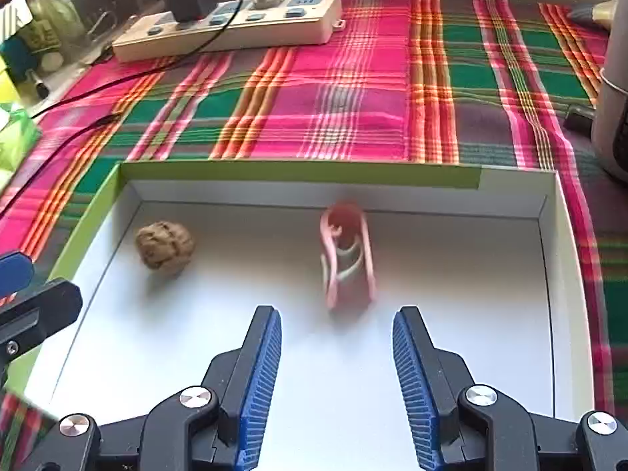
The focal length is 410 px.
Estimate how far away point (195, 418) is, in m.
0.07
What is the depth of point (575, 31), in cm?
33.3
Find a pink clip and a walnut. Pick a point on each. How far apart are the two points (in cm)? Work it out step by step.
Pink clip: at (345, 233), depth ≈ 19.0 cm
Walnut: at (163, 245), depth ≈ 19.1 cm
Gap in the image plane ≈ 9.0 cm
Depth gap = 19.1 − 19.0 = 0.1 cm
Total distance = √(gap in the image plane² + depth gap²) = √(9.0² + 0.1²) = 9.0 cm
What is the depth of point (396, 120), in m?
0.26
